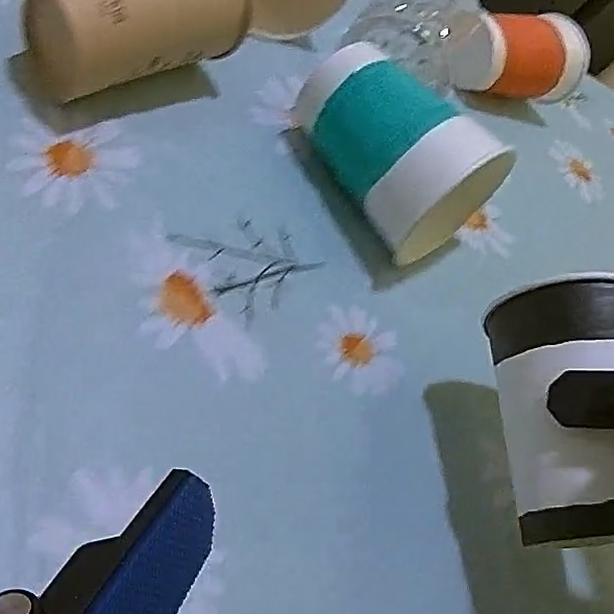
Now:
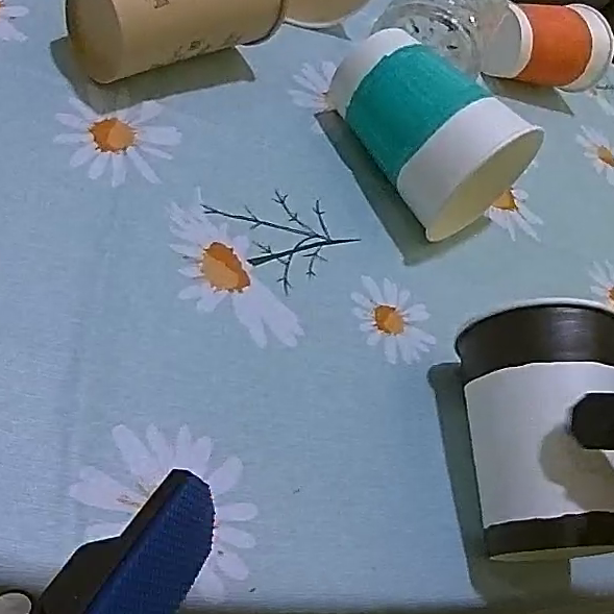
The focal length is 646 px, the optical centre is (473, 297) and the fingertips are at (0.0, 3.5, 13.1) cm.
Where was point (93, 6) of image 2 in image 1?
[50, 22]
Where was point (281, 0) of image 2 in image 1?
[246, 13]
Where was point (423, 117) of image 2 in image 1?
[392, 136]
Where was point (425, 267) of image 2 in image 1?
[394, 292]
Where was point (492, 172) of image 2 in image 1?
[463, 194]
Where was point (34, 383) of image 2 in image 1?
out of view
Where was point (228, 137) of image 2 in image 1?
[190, 158]
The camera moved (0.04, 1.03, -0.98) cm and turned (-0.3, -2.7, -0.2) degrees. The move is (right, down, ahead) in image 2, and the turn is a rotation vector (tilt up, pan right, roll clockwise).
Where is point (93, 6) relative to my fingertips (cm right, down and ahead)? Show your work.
In image 1: (50, 22)
Lens distortion: noticeable, but triangulation still works here
With the camera's turn undone = (50, 22) rotated by (0.3, 2.7, 0.2) degrees = (92, 25)
Shift in y = 25 − 6 = 19 px
Pixels from centre = 25 − 297 = -272 px
Depth = (focal length × move down − pixels from centre × move ahead) ÷ shift = (646 × 1.03 − (-272) × (-0.98)) ÷ 19 = (665.38 − 266.56) ÷ 19 = 398.82 ÷ 19 = 21.0 cm
Right of the camera ≈ -15.5 cm
Down from the camera ≈ -11.9 cm
From the fingertips = (right, down, depth) − fingertips = (-15.5, -11.9, 21.0) − (0.0, 3.5, 13.1) = (-15.5, -15.4, 7.9) cm
Between the fingers? no
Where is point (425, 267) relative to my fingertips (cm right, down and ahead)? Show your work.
In image 1: (394, 292)
Lens distortion: small
With the camera's turn undone = (394, 292) rotated by (0.3, 2.7, 0.2) degrees = (425, 288)
Shift in y = 288 − 267 = 21 px
Pixels from centre = 288 − 297 = -9 px
Depth = (focal length × move down − pixels from centre × move ahead) ÷ shift = (646 × 1.03 − (-9) × (-0.98)) ÷ 21 = (665.38 − 8.82) ÷ 21 = 656.56 ÷ 21 = 31.3 cm
Right of the camera = (x − centre x) × depth ÷ focal length = (425 − 473) × 31.3 ÷ 646 = -2.3 cm
Down from the camera = (y − centre y) × depth ÷ focal length = (267 − 297) × 31.3 ÷ 646 = -1.5 cm
From the fingertips = (right, down, depth) − fingertips = (-2.3, -1.5, 31.3) − (0.0, 3.5, 13.1) = (-2.3, -5.0, 18.2) cm
Between the fingers? no
